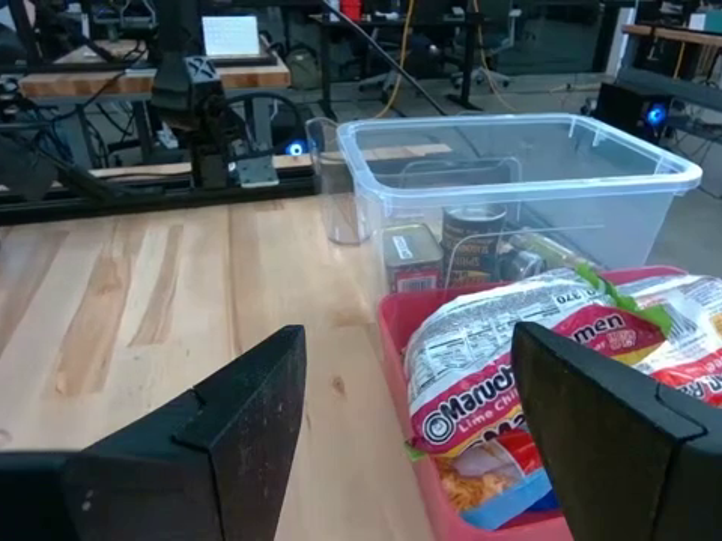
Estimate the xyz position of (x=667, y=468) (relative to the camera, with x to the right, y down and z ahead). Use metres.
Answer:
(0.042, 0.027, 0.065)

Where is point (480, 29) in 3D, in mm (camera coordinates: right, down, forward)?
(1085, -2186, 4393)

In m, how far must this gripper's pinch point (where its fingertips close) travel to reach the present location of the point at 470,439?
0.141

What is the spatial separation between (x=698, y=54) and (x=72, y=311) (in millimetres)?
3885

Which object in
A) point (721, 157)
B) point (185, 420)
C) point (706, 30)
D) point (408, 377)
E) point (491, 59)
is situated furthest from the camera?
point (491, 59)

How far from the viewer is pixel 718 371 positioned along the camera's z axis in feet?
0.821

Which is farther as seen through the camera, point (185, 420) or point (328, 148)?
point (328, 148)

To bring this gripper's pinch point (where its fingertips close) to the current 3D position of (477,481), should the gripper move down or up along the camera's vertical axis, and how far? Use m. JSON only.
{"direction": "down", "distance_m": 0.093}

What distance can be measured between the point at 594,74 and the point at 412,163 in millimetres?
5149

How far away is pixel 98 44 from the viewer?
1.834 meters

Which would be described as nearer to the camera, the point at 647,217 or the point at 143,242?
the point at 647,217

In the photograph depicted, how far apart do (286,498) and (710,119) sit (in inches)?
154.50

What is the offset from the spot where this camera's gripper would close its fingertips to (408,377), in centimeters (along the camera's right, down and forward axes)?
(1.3, 4.1, 16.4)

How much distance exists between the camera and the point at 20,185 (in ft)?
1.465

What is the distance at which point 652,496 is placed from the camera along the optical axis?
0.068m

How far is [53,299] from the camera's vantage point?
0.476 m

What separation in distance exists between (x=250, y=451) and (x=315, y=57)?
4787 millimetres

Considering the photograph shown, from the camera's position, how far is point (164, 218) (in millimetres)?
632

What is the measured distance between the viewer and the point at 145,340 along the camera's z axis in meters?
0.421

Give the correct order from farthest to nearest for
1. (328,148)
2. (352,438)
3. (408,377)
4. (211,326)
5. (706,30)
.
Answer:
(706,30), (328,148), (211,326), (352,438), (408,377)

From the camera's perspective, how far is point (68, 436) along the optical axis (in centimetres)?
33.3

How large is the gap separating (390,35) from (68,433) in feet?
15.020

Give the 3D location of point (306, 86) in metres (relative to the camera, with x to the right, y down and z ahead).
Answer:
(-0.499, -1.685, 4.500)

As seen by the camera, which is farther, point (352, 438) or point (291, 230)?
point (291, 230)

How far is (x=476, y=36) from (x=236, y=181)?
165.72 inches

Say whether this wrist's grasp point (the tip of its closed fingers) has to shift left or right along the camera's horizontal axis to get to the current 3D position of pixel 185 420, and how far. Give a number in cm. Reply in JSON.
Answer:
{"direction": "left", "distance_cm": 3.7}

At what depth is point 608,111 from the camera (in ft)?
10.139
